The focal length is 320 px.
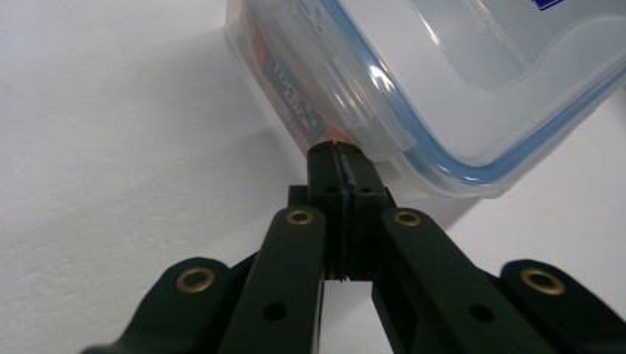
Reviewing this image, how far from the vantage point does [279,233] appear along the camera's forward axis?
70mm

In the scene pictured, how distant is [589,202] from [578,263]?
0.046m

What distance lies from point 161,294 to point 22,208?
0.249 ft

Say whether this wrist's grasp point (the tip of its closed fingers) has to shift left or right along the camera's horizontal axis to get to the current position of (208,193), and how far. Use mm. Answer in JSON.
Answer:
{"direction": "left", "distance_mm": 44}

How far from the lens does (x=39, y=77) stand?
11.3 cm

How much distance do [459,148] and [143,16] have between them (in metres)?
0.166

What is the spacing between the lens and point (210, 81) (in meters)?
0.136

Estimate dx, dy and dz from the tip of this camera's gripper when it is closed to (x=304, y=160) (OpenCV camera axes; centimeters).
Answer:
(-0.8, -0.3, 3.1)

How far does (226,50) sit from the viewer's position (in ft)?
0.473

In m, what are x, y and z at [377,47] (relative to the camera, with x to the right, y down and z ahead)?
(0.036, -0.072, 0.178)

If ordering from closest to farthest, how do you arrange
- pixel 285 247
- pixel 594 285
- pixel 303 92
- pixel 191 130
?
pixel 285 247 → pixel 303 92 → pixel 191 130 → pixel 594 285

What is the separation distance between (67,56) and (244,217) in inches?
3.52

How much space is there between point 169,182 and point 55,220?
0.115 ft

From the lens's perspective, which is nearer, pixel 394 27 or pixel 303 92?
pixel 303 92

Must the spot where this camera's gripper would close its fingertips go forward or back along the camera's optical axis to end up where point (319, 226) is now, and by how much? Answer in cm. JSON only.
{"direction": "back", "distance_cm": 3.5}

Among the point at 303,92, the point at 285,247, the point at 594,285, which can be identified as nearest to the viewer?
the point at 285,247

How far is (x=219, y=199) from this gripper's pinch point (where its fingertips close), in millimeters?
44

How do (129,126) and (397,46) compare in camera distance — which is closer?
(129,126)

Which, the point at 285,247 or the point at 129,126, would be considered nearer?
the point at 285,247

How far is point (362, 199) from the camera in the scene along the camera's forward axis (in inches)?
3.09

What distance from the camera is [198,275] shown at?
0.061 metres

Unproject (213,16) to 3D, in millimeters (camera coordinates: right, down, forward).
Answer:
(-46, -74, 148)

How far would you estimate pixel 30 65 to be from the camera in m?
0.113

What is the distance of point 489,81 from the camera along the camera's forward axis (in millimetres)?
200

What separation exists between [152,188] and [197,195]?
0.050 feet

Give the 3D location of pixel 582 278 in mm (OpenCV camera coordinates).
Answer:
(148, 55, 174)

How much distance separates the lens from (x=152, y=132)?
120mm
